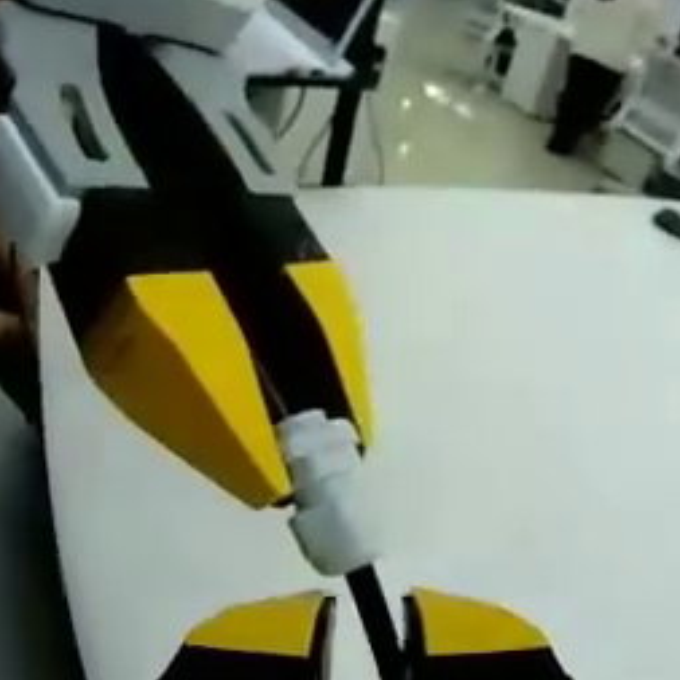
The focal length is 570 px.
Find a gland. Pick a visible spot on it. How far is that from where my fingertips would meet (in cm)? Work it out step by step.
Where the fingertips would meet: pixel (361, 578), depth ≈ 12.5 cm
Gland: pixel (326, 487), depth ≈ 10.6 cm
Forward = object depth - fingertip depth = 10.6 - 12.5 = -1.9 cm
Right of the fingertips ≈ -0.8 cm
Down from the fingertips ≈ -2.9 cm
Distance = √(forward² + right² + down²) = √((-1.9)² + (-0.8)² + (-2.9)²) = 3.6 cm
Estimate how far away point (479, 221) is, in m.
0.70
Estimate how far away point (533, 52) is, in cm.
362.1
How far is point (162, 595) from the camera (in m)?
0.28
